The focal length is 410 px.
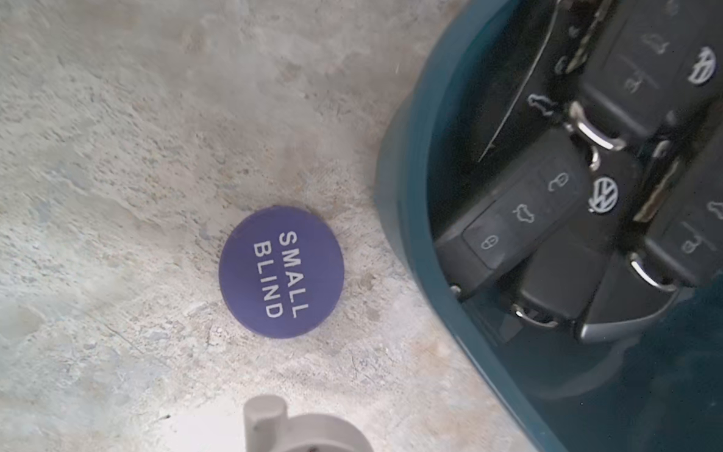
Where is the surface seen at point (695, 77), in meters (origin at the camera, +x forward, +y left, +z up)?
(0.159, -0.115, 0.048)

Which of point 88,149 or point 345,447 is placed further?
point 88,149

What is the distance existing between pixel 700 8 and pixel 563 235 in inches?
2.95

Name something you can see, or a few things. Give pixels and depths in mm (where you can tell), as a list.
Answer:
- purple chip (281, 271): 148 mm
- storage box (401, 185)
- pale key fob (306, 439): 79 mm

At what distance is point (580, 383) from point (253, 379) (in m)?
0.130

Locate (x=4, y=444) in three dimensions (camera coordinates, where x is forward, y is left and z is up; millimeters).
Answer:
(132, 131, -74)

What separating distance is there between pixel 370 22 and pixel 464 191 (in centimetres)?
6.7

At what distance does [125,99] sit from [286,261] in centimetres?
7.6

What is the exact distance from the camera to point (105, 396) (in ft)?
0.457

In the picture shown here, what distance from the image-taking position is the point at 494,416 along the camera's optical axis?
0.177m

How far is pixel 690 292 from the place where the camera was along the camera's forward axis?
0.178 metres

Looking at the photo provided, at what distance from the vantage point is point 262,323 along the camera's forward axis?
14.8 cm

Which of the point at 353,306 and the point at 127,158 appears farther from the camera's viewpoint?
the point at 353,306

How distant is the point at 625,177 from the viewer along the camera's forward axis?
156 millimetres

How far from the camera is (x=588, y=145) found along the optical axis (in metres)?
0.146

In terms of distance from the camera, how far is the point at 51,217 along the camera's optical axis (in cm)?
13.1

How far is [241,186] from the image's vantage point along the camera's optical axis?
146mm
